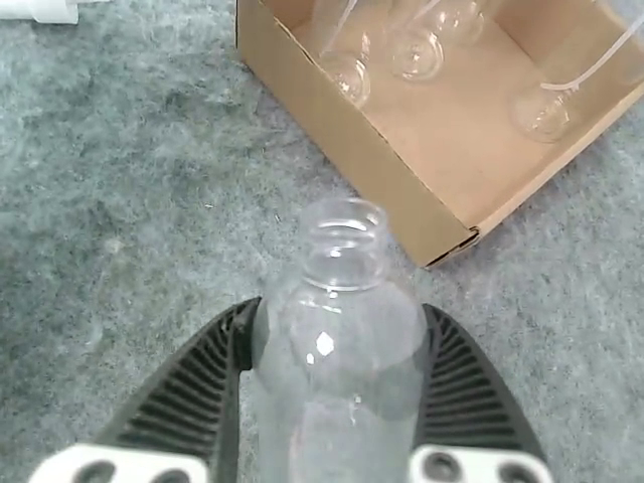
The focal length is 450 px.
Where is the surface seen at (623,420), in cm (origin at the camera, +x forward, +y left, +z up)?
(22.4, -14.4, -8.8)

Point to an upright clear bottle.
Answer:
(342, 292)

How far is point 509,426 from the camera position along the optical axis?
0.279ft

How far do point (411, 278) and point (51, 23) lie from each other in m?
0.220

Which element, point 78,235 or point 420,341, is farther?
point 78,235

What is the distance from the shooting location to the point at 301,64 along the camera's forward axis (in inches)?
7.73

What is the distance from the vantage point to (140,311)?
194mm

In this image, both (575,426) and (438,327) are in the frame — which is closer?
(438,327)

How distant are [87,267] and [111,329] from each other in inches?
1.15

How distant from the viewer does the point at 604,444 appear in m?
0.218

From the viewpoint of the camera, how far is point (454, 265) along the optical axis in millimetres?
231

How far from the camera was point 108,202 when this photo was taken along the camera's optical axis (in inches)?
8.08

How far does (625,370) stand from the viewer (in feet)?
0.766

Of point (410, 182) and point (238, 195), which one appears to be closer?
point (410, 182)

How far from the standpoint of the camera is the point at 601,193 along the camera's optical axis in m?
0.266

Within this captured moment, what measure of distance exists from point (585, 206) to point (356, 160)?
144mm

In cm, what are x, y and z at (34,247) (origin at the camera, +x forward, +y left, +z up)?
(19.3, 12.6, -0.2)

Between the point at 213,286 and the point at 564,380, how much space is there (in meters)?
0.175
